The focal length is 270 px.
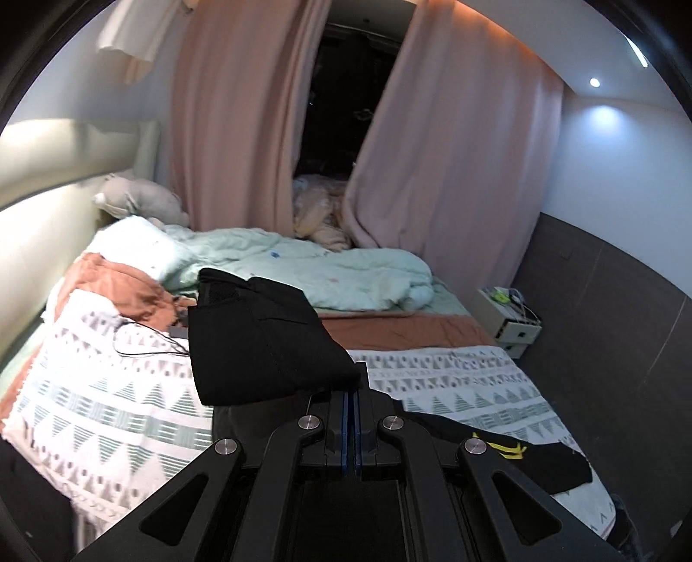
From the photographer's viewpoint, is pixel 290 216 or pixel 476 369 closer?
pixel 476 369

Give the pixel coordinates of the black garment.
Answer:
(260, 337)

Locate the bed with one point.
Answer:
(108, 389)

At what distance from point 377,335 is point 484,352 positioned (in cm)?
44.9

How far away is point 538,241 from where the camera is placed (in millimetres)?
1557

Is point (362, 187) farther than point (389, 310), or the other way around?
point (362, 187)

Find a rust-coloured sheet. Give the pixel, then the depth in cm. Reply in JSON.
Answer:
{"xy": [407, 331], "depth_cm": 96.8}

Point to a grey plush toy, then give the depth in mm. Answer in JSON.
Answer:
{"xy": [139, 197], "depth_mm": 785}

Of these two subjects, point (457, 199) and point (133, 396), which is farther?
point (457, 199)

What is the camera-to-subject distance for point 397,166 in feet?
4.141

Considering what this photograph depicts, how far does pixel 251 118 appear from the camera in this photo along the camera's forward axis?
1.021 metres

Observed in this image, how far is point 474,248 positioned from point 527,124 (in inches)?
38.48

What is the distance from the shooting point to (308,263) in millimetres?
1193

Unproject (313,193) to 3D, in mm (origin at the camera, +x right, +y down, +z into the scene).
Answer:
(-185, -589, 1400)

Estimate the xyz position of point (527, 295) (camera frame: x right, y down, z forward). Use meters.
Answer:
(1.309, -0.027, 1.611)

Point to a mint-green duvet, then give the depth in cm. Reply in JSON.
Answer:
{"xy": [303, 268], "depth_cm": 113.8}

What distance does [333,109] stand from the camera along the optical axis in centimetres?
133.7

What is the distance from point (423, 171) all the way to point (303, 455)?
1516 millimetres

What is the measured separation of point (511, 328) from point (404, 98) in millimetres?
1436

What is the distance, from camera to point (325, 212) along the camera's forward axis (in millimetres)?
1355

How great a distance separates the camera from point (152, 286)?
2.252ft

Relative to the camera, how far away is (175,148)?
1.024 meters

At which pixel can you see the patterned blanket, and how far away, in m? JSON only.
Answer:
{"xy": [467, 381], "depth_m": 0.772}
